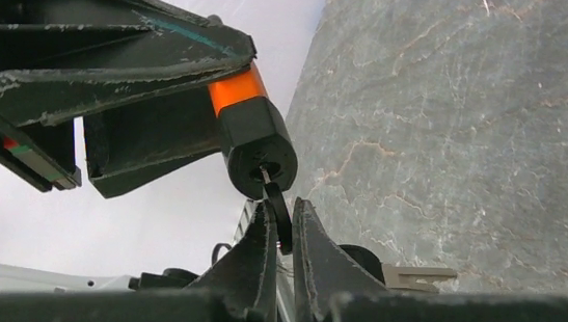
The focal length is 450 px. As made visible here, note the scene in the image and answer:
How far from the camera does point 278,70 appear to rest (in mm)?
726

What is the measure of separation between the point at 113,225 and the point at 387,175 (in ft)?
1.80

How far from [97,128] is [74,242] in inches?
24.39

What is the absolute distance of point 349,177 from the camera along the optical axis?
1.338 feet

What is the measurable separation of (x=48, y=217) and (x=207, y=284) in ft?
2.42

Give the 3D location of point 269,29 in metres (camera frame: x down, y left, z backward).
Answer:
(-0.207, 0.022, -0.706)

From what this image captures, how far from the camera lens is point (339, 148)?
451 millimetres

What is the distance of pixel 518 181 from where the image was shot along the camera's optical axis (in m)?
0.22

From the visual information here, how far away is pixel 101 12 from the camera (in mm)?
160

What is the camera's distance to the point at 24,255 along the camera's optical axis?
0.73 m

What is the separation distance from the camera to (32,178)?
0.571ft

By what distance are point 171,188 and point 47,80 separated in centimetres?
62.7

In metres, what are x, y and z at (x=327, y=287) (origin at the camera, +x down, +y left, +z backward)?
(0.022, -0.008, -0.079)

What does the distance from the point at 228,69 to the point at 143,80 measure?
2.8 centimetres

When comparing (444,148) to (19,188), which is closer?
(444,148)

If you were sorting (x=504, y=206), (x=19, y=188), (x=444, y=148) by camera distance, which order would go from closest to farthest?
(x=504, y=206), (x=444, y=148), (x=19, y=188)

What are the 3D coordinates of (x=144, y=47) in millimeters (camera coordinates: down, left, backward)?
(-39, 47, -153)

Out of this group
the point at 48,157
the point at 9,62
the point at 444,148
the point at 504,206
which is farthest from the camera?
the point at 444,148

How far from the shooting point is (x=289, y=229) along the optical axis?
0.12 m

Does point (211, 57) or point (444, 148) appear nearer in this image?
point (211, 57)

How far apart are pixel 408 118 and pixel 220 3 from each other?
0.45 meters

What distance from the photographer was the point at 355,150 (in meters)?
0.41
